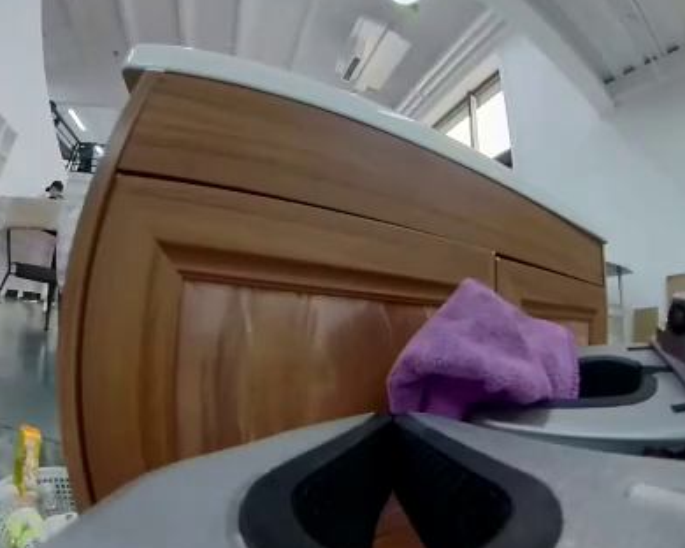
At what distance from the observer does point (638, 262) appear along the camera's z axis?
1.33m

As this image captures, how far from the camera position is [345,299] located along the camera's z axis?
166 mm

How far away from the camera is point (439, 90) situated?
4371 millimetres

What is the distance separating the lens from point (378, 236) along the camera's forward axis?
0.565 feet

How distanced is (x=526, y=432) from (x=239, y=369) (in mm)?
144

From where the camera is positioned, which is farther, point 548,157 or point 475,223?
point 548,157

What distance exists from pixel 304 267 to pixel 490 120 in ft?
16.07

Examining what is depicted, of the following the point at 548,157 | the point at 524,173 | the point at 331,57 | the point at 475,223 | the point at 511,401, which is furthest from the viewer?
the point at 331,57

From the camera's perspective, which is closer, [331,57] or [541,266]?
[541,266]

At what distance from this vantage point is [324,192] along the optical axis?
6.46 inches

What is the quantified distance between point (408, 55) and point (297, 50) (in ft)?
7.63

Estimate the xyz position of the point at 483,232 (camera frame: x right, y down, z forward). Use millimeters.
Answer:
(120, -37, 205)

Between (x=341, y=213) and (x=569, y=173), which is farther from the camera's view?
(x=569, y=173)

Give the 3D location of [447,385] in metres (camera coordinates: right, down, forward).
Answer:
(0.044, 0.049, 0.103)

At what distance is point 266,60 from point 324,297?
7067 mm

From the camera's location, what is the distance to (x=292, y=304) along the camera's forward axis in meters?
0.16

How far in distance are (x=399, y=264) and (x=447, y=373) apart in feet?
0.30

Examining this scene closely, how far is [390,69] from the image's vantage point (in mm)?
4520

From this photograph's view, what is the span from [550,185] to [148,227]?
3219mm

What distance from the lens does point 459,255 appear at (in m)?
0.19

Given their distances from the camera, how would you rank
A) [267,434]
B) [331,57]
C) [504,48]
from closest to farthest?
[267,434], [504,48], [331,57]

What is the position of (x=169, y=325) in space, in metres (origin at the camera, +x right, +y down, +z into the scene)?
(-0.093, 0.027, 0.132)

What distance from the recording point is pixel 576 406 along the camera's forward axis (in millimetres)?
77
